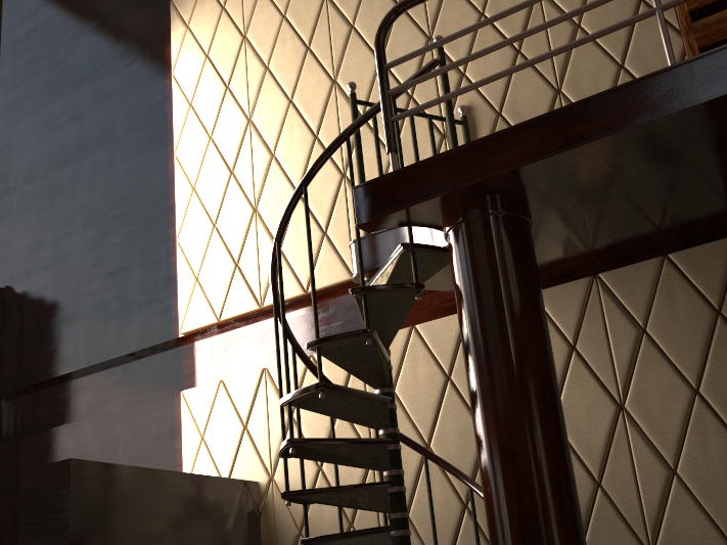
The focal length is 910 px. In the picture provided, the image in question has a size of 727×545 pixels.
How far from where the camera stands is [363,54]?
16.4ft

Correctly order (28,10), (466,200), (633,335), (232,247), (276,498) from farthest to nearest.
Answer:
(28,10) > (232,247) > (276,498) > (633,335) > (466,200)

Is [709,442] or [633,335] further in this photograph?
[633,335]

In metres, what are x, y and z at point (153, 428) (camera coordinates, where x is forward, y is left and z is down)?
(5.15, 1.20, 0.90)

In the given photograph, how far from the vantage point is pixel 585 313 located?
155 inches

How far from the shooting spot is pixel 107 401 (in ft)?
18.1

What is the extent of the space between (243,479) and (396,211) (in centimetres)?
202

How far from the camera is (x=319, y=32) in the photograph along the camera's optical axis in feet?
17.2

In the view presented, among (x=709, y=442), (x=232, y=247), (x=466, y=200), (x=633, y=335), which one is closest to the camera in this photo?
(x=466, y=200)

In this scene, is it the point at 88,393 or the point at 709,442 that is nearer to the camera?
the point at 709,442

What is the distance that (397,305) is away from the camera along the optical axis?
3520 mm

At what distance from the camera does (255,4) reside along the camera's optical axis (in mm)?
5605

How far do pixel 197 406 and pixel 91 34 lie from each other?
306cm

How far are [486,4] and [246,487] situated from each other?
2.73m

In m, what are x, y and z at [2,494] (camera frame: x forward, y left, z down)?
(5.70, 2.30, 1.41)

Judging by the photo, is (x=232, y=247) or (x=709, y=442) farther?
(x=232, y=247)

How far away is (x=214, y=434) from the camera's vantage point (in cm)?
485

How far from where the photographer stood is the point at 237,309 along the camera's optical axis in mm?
5007

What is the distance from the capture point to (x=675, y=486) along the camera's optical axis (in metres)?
3.54

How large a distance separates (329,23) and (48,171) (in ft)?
7.91

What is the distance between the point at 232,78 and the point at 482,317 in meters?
3.01

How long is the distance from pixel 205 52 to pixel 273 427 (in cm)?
251

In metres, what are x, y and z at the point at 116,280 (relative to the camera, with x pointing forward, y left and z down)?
(5.65, 1.55, 0.05)
